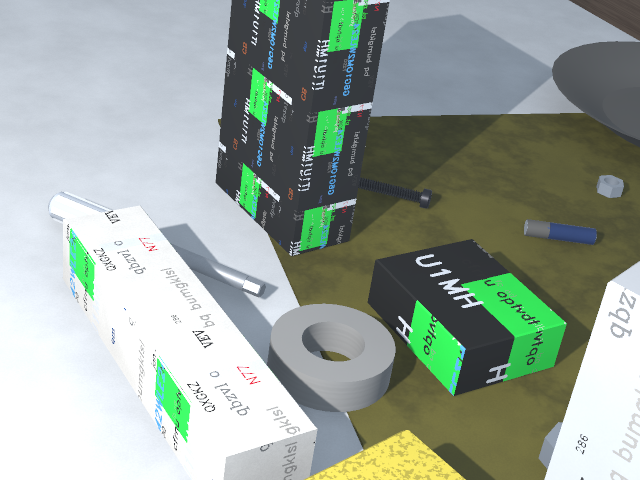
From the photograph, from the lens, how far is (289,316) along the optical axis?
1.893 feet

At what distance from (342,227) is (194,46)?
29.5cm

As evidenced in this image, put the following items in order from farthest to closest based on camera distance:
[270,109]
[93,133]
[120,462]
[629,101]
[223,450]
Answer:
[629,101], [93,133], [270,109], [120,462], [223,450]

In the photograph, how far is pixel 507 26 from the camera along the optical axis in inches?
40.34

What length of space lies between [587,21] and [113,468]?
0.726 m

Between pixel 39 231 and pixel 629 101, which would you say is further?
pixel 629 101

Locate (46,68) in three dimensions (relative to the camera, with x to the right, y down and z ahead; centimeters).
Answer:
(-20.1, -12.6, 83.1)

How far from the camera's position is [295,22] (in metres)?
0.601

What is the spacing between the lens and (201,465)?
1.596ft

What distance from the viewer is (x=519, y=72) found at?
93.8 centimetres

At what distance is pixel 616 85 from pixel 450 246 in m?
0.359

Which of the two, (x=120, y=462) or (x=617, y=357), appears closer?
(x=617, y=357)

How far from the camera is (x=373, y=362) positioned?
1.817 feet

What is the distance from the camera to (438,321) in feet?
1.871

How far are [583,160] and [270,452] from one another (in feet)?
1.389

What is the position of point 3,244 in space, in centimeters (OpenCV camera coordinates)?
(-17.8, 0.3, 63.5)

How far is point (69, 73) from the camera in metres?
0.829
